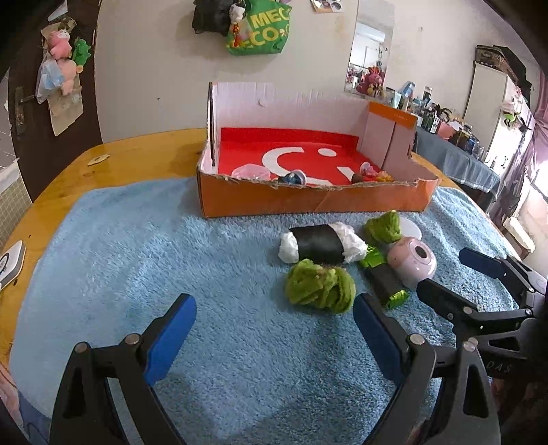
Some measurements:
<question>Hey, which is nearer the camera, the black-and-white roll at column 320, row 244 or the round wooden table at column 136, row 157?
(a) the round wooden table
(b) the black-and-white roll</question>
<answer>(b) the black-and-white roll</answer>
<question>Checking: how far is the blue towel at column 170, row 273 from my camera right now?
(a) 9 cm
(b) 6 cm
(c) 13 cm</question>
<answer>(c) 13 cm</answer>
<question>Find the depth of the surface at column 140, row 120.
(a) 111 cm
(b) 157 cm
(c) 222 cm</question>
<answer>(a) 111 cm</answer>
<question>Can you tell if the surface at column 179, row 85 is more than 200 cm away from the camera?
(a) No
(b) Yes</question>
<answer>(a) No</answer>
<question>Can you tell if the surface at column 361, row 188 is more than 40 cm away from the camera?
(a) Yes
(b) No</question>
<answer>(b) No</answer>
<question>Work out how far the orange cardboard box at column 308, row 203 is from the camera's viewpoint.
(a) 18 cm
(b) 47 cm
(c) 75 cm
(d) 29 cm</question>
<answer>(a) 18 cm</answer>
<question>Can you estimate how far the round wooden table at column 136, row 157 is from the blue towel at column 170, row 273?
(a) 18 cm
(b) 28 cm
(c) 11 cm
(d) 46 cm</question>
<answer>(b) 28 cm</answer>
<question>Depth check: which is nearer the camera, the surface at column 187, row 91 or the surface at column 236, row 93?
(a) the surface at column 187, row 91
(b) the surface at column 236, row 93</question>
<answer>(b) the surface at column 236, row 93</answer>
